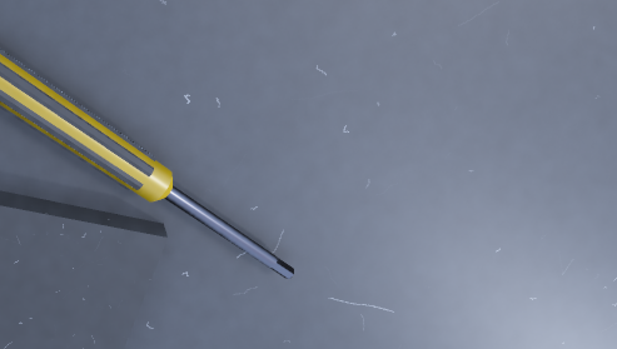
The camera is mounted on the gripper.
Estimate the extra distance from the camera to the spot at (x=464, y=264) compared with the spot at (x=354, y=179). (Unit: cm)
approx. 4.3 centimeters
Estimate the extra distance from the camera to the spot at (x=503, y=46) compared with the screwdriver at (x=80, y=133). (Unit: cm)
approx. 5.5 centimeters
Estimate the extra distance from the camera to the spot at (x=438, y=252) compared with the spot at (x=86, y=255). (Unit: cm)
approx. 6.9 centimeters
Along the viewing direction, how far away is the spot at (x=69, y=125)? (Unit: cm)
approx. 16.4 centimeters
